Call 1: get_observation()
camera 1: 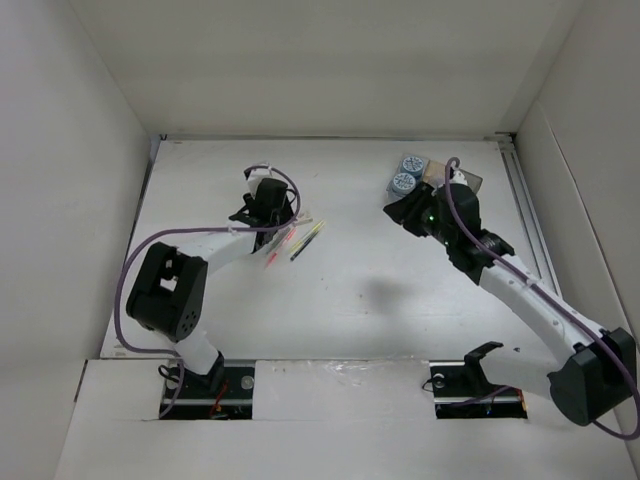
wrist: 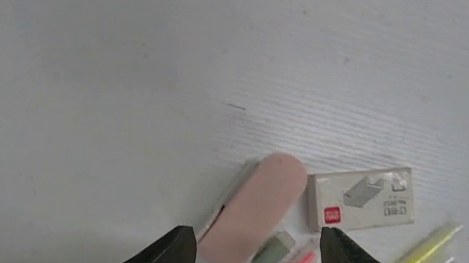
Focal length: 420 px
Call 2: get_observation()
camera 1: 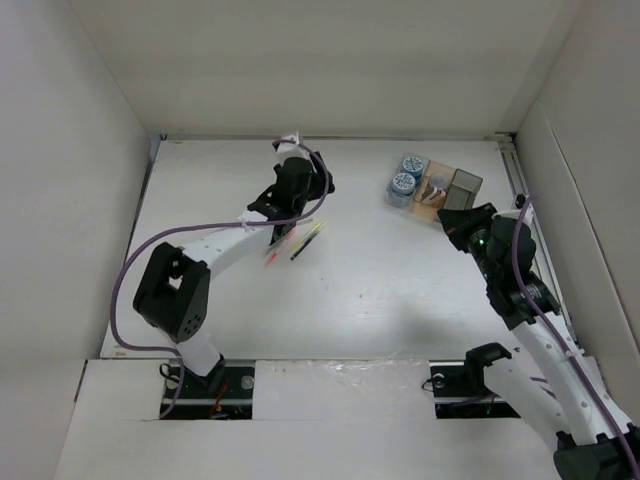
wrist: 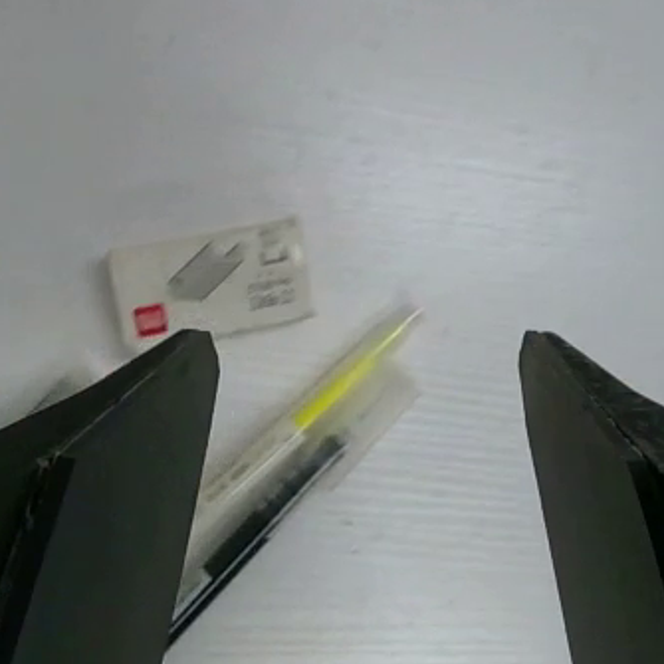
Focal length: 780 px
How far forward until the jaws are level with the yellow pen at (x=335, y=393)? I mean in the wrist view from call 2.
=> about 39 millimetres
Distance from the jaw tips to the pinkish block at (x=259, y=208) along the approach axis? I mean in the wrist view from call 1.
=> about 28 millimetres
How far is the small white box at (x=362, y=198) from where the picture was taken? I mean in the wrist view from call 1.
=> about 215 millimetres
